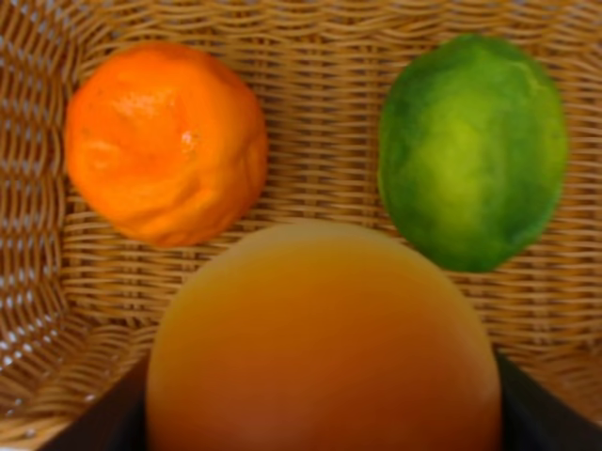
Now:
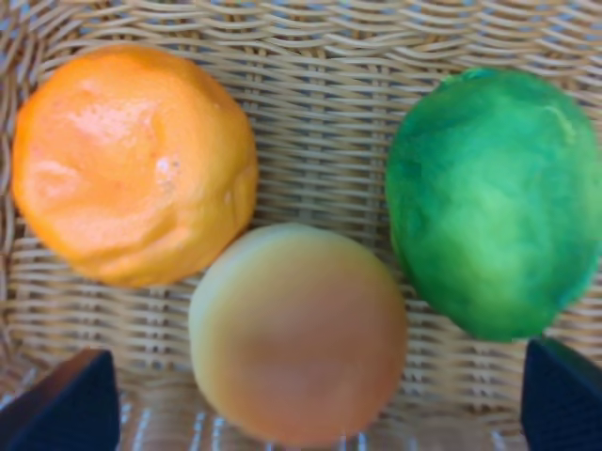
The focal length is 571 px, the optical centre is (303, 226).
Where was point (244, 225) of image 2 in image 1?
[257, 188]
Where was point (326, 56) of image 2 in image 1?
[322, 41]
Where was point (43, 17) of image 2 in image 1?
[81, 25]
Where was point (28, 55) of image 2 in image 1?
[70, 59]
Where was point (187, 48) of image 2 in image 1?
[203, 43]
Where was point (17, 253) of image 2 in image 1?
[68, 226]
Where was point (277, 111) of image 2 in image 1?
[283, 91]
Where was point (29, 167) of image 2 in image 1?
[80, 146]
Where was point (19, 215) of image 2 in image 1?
[69, 194]
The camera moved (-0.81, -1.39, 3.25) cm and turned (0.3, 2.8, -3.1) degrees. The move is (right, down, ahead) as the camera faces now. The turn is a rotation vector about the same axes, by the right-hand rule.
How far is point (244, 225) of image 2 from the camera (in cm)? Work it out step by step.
Match in image 1: (257, 188)
Lens distortion: small
Corrected for the turn = (257, 188) rotated by (-0.3, -2.8, 3.1) degrees = (231, 188)
Parallax in y = 188 - 225 = -37 px
Pixels from centre = 188 - 226 = -38 px
Depth = (focal length * move down - pixels from centre * move ahead) / parallax = (571 * (-1.39) - (-38) * 3.25) / (-37) = (-793.69 - (-123.5)) / (-37) = -670.19 / (-37) = 18.1 cm
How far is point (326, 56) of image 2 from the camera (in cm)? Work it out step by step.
Match in image 1: (322, 41)
Lens distortion: small
Corrected for the turn = (322, 41) rotated by (-0.3, -2.8, 3.1) degrees = (304, 45)
Parallax in x = 304 - 326 = -22 px
Pixels from centre = 304 - 303 = 1 px
Depth = (focal length * move right - pixels from centre * move ahead) / parallax = (571 * (-0.81) - 1 * 3.25) / (-22) = (-462.51 - 3.25) / (-22) = -465.76 / (-22) = 21.2 cm
